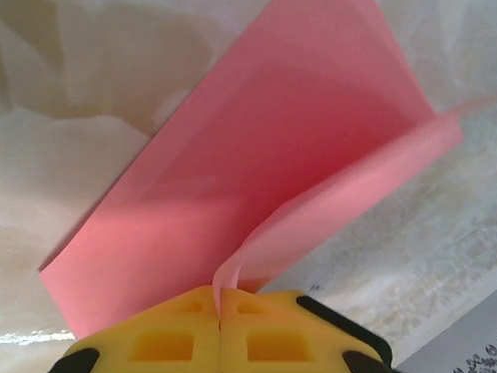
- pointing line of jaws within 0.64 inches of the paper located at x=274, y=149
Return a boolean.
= false
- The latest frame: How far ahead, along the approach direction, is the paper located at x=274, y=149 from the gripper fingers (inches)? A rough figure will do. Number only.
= 1
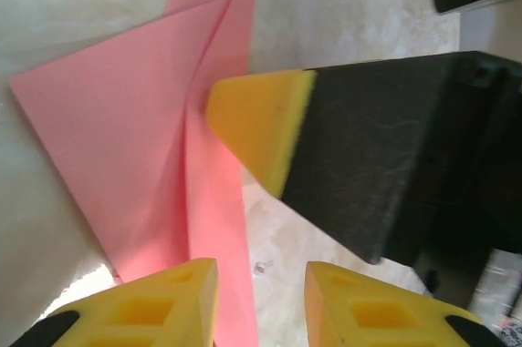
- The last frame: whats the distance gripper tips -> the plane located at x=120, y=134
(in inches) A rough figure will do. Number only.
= 2
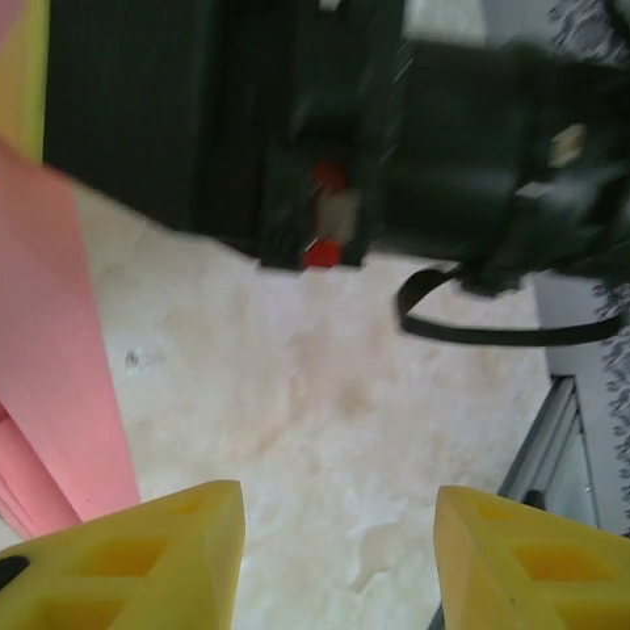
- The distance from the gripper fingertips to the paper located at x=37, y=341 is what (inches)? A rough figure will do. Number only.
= 4
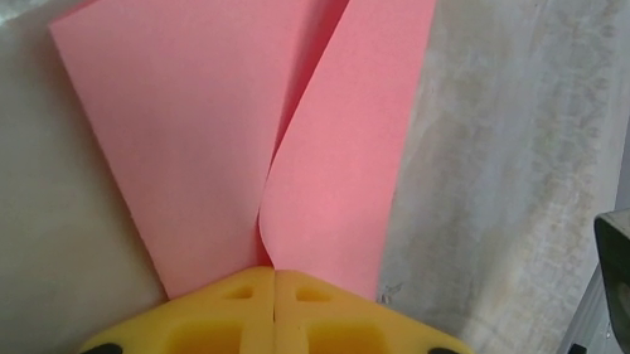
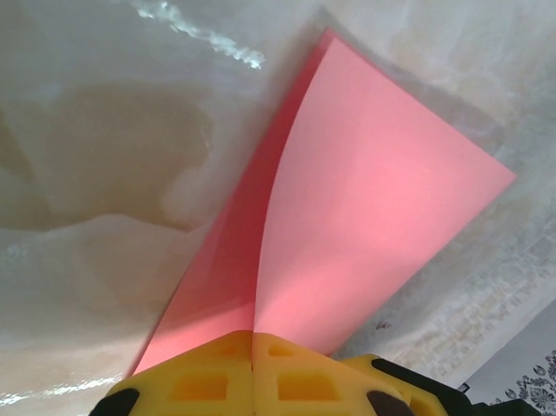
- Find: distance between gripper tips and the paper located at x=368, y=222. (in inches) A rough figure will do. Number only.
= 2
